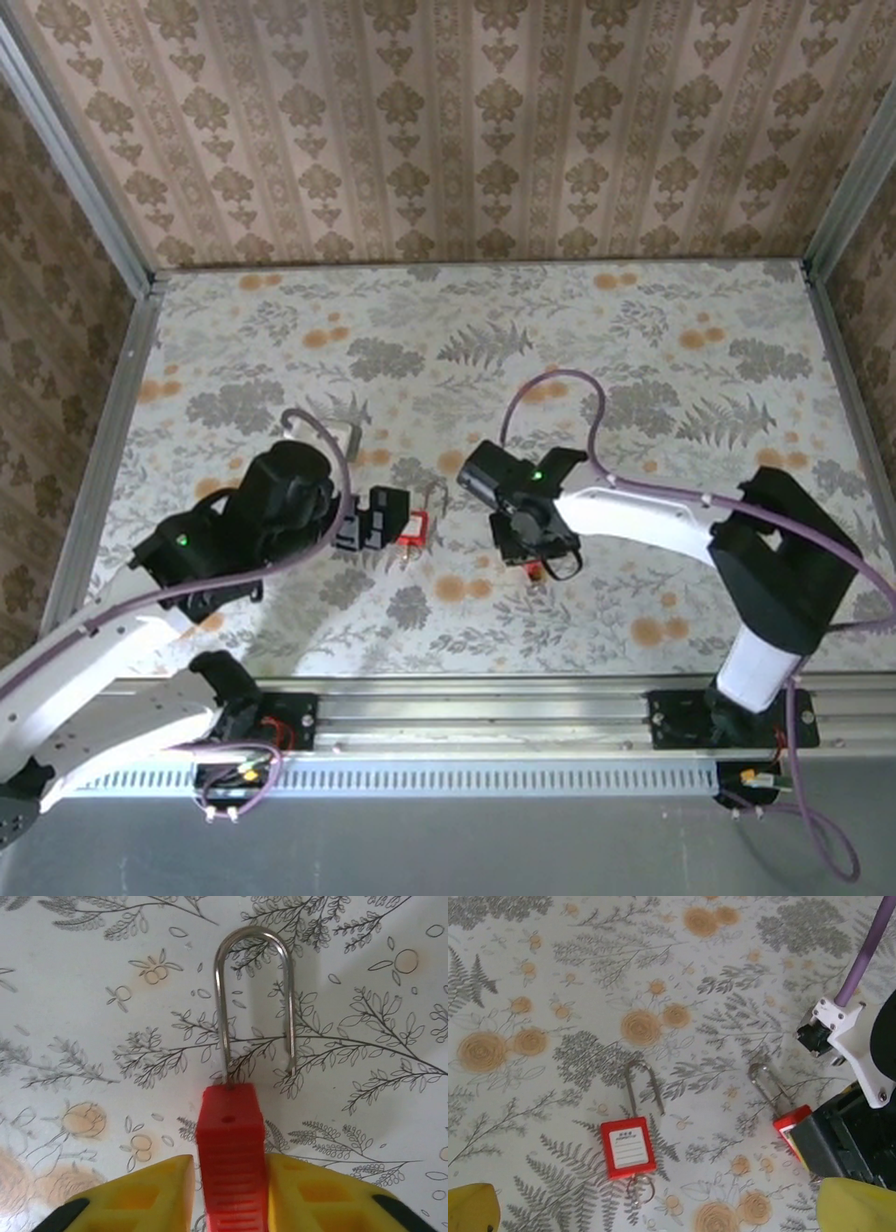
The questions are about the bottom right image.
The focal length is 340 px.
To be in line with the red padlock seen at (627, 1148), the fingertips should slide 0.02 m left.
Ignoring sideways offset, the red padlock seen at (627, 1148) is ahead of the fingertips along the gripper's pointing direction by 0.15 m.
